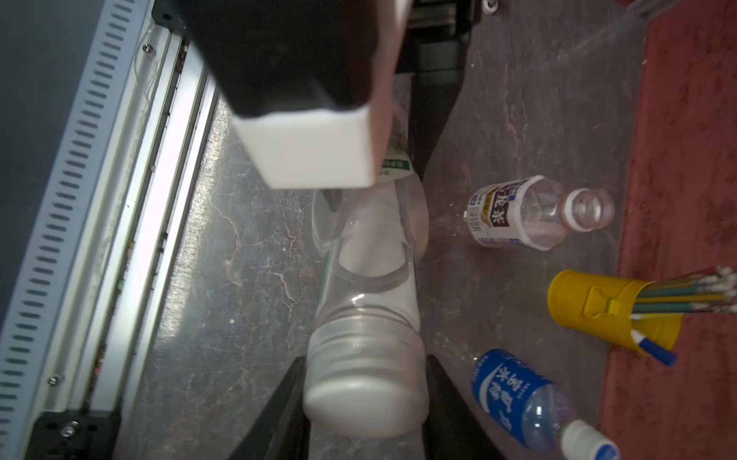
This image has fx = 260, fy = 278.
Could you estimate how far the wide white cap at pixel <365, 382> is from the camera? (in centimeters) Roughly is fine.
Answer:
About 7 cm
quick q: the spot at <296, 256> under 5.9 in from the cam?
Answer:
No
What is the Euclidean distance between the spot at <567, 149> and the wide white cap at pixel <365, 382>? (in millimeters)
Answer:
About 556 mm
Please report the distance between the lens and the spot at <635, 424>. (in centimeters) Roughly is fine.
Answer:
About 44 cm
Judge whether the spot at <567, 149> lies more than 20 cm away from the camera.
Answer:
Yes
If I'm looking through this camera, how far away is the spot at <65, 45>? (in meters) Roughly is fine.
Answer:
About 0.28 m
